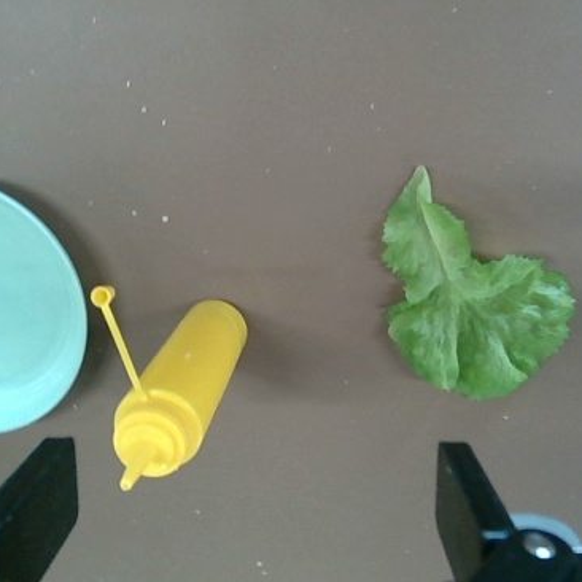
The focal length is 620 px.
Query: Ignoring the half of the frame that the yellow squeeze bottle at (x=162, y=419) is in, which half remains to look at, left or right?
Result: right
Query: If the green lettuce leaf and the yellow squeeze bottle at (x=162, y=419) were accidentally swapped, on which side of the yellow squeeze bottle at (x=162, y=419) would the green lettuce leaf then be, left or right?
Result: left
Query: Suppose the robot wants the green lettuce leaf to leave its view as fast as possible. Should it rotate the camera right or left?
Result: left
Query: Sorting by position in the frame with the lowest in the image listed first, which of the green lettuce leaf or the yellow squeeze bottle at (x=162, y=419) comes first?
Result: the yellow squeeze bottle
